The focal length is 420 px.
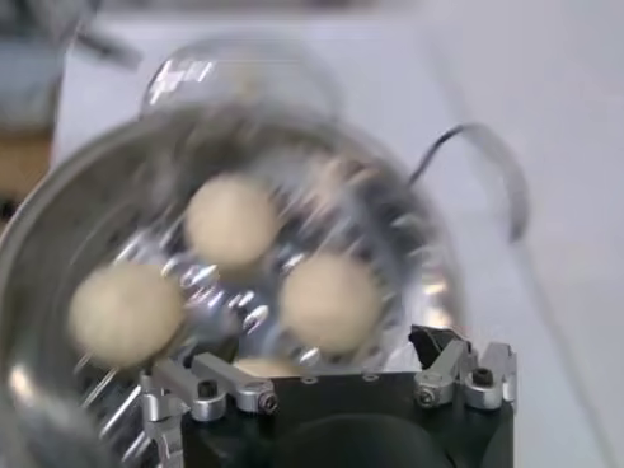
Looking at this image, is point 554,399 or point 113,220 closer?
point 113,220

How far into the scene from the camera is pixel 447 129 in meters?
0.65

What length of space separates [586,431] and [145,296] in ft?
1.54

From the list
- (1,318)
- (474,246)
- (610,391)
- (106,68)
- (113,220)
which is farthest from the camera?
(106,68)

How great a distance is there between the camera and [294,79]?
2.249 feet

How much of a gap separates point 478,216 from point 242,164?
1.178ft

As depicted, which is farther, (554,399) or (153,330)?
(554,399)

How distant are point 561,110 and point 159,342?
696mm

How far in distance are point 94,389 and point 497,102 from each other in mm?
645

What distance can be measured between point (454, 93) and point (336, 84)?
0.608ft

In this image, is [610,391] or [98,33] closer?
[610,391]

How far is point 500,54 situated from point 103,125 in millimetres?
622

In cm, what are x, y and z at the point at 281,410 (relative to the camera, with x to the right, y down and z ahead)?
(-1.1, 6.1, 14.4)

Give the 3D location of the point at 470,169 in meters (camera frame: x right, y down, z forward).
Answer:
(0.233, -0.094, 0.622)

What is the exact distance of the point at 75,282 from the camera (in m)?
0.33

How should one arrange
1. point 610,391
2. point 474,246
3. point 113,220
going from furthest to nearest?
point 474,246, point 610,391, point 113,220

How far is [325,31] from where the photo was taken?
30.22 inches

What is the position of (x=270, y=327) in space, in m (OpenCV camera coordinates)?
(-0.034, 0.075, 0.336)

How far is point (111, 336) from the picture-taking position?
29.9cm

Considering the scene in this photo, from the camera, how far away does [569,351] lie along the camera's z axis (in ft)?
1.58

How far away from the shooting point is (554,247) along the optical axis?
21.74 inches

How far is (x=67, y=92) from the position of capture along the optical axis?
0.62 metres

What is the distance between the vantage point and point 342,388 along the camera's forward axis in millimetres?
156
